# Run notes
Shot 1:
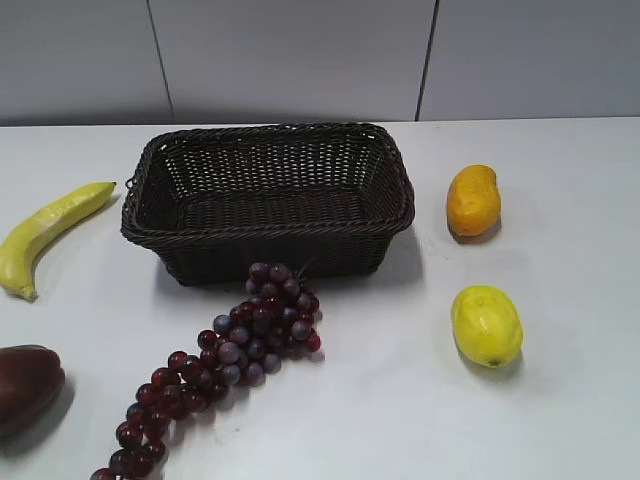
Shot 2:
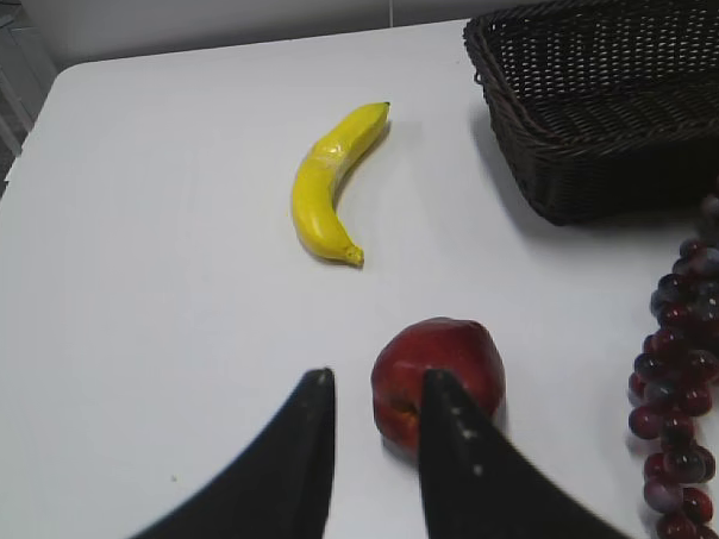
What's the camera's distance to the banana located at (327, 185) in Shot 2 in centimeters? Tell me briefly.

44.7 centimeters.

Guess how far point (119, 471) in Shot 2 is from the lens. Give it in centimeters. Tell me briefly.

Roughly 34.6 centimeters.

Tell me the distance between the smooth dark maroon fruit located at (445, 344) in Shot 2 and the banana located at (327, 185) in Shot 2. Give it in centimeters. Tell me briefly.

The distance is about 18.8 centimeters.

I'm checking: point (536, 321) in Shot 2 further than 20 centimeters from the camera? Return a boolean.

true

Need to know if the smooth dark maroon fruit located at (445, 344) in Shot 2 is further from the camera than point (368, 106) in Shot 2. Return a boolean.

false

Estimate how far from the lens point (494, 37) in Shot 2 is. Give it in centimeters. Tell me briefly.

Around 47.2 centimeters.

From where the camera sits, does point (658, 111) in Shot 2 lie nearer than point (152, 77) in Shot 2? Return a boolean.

true

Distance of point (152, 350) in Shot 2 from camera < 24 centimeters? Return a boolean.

false

